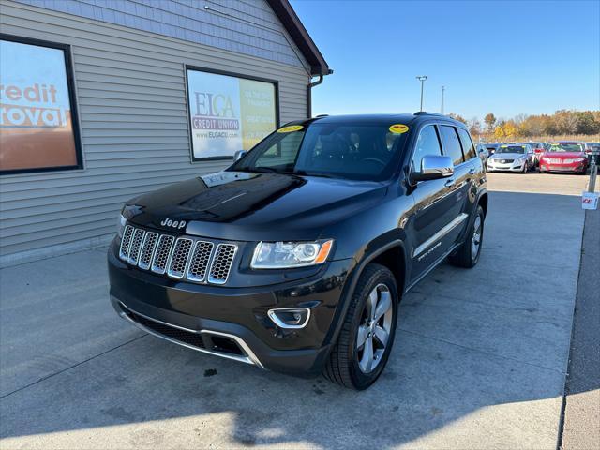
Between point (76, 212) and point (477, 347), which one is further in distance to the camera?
point (76, 212)

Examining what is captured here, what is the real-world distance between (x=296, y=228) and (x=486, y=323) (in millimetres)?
2371

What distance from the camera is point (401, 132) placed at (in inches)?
140

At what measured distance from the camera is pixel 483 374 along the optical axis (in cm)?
302

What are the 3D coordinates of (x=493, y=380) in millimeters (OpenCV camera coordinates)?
(1307, 1047, 2947)

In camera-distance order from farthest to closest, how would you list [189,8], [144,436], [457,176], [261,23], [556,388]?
[261,23] > [189,8] > [457,176] > [556,388] > [144,436]

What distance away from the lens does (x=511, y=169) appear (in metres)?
20.9

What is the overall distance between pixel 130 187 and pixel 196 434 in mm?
5296

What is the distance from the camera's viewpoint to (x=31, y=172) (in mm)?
5637

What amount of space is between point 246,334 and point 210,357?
1.11 m

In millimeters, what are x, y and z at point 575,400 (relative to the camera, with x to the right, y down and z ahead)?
(1721, 1099, 2730)

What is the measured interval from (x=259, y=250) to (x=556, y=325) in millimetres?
2944

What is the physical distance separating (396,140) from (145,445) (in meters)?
2.71

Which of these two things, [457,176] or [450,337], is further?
[457,176]

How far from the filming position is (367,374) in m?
2.77

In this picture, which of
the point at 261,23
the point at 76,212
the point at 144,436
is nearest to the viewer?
the point at 144,436

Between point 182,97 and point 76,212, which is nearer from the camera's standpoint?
point 76,212

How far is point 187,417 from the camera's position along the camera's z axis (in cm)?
257

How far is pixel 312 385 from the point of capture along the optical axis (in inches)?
114

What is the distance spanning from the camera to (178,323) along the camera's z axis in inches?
95.6

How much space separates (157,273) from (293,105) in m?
8.40

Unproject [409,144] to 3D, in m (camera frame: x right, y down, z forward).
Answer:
(0.86, -0.63, 3.42)

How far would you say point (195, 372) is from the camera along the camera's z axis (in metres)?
3.03
